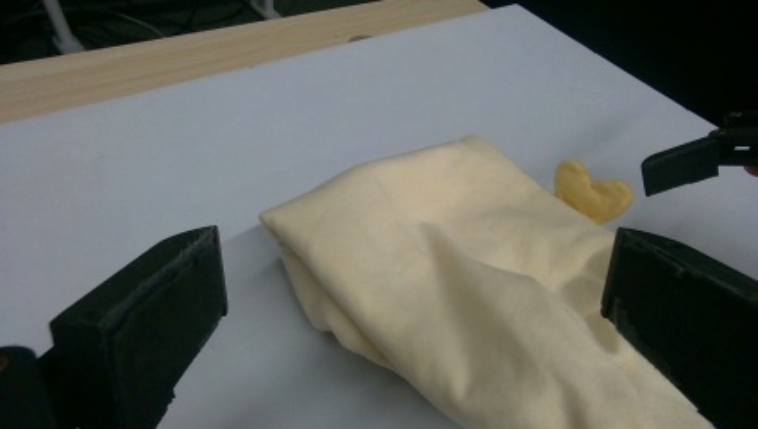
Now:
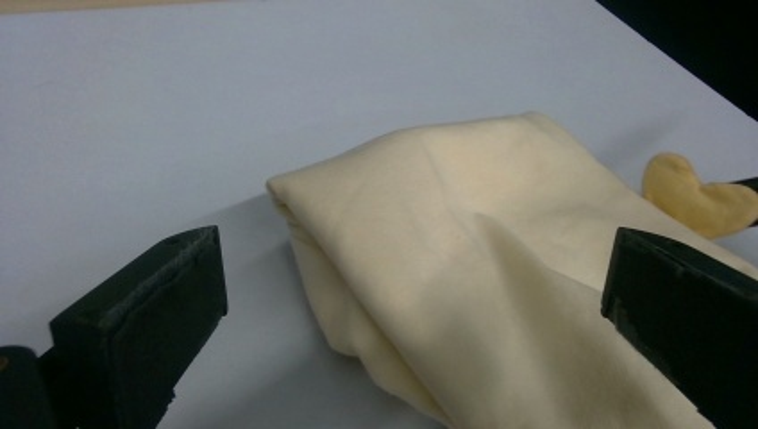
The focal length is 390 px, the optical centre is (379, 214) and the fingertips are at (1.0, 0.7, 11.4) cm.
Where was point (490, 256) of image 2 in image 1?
[428, 253]
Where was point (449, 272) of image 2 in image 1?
[393, 267]
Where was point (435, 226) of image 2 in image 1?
[382, 234]
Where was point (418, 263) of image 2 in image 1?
[369, 262]
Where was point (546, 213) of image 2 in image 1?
[476, 216]
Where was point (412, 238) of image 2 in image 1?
[364, 245]
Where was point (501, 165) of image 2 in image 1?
[440, 182]
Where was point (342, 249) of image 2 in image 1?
[311, 257]
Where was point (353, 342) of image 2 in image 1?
[327, 321]
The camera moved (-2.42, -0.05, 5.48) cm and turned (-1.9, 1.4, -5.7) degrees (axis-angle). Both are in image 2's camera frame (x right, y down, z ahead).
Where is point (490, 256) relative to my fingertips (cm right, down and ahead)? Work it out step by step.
Same point in image 1: (428, 253)
Lens distortion: small
With the camera's turn undone = (428, 253) rotated by (1.9, -1.4, 5.7) degrees = (415, 244)
Parallax in x = 415 - 490 = -75 px
Pixels from centre = 415 - 379 = 36 px
Depth = (focal length * move right - pixels from centre * move ahead) / parallax = (390 * (-2.42) - 36 * 5.48) / (-75) = (-943.8 - 197.28) / (-75) = -1141.08 / (-75) = 15.2 cm
Right of the camera = (x - centre x) * depth / focal length = (490 - 379) * 15.2 / 390 = 4.3 cm
Down from the camera = (y - centre y) * depth / focal length = (256 - 214) * 15.2 / 390 = 1.6 cm
Offset = (right, down, depth) - fingertips = (4.3, 1.6, 15.2) - (1.0, 0.7, 11.4) = (3.3, 0.9, 3.8) cm
If I closed now, would that point be between the fingertips? no
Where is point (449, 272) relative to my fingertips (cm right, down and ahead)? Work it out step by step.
Same point in image 1: (393, 267)
Lens distortion: small
With the camera's turn undone = (393, 267) rotated by (1.9, -1.4, 5.7) degrees = (379, 255)
Parallax in x = 379 - 449 = -70 px
Pixels from centre = 379 - 379 = 0 px
Depth = (focal length * move right - pixels from centre * move ahead) / parallax = (390 * (-2.42) - 0 * 5.48) / (-70) = (-943.8 - 0) / (-70) = -943.8 / (-70) = 13.5 cm
Right of the camera = (x - centre x) * depth / focal length = (449 - 379) * 13.5 / 390 = 2.4 cm
Down from the camera = (y - centre y) * depth / focal length = (272 - 214) * 13.5 / 390 = 2.0 cm
Offset = (right, down, depth) - fingertips = (2.4, 2.0, 13.5) - (1.0, 0.7, 11.4) = (1.4, 1.3, 2.1) cm
If I closed now, would that point be between the fingertips? no
